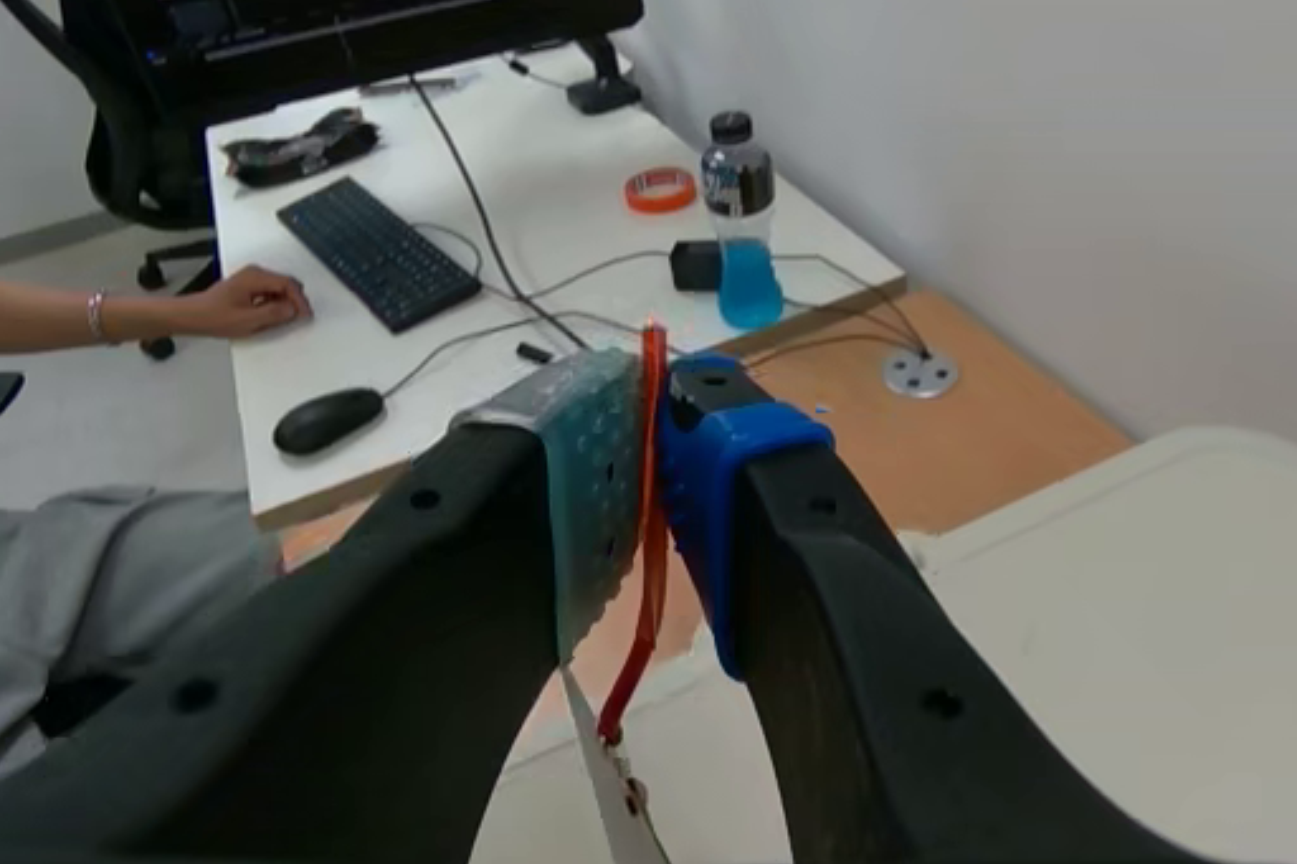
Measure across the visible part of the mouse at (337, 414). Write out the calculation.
Physical span ~ 10.6 cm
Edges: (276, 445), (378, 394)
Span in the image = sqrt((378 - 276)**2 + (445 - 394)**2) = 114 px
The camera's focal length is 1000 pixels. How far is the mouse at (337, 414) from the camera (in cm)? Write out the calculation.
Distance from the camera = focal length * physical span / span in the image = 1000 * 10.6 / 114 = 93.0 cm
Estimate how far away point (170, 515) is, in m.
1.102
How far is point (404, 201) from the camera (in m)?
1.368
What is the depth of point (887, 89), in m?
1.032
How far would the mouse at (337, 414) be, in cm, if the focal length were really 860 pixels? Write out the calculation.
Distance from the camera = focal length * physical span / span in the image = 860 * 10.6 / 114 = 80.0 cm
